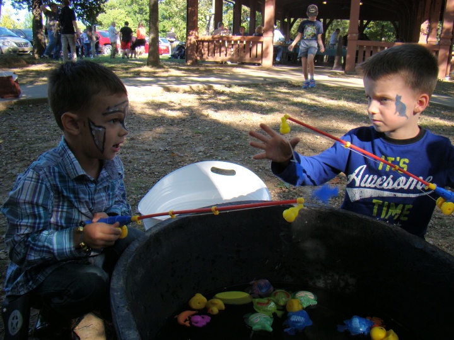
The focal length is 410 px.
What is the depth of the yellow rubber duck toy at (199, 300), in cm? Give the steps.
Edges: (188, 301), (207, 301)
True size ≈ 8.0 cm
Size in the image = 207 - 188 = 19 px
Depth = focal length * true size / size in the image = 410 * 8.0 / 19 = 172.6 cm
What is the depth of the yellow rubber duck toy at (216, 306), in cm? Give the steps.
Edges: (205, 306), (224, 306)
True size ≈ 8.3 cm
Size in the image = 224 - 205 = 19 px
Depth = focal length * true size / size in the image = 410 * 8.3 / 19 = 179.1 cm
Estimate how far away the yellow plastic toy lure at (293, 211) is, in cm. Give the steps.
Edges: (304, 199), (284, 219)
True size ≈ 9.9 cm
Size in the image = sqrt((304 - 284)^2 + (219 - 199)^2) = 28 px
Depth = focal length * true size / size in the image = 410 * 9.9 / 28 = 145.0 cm
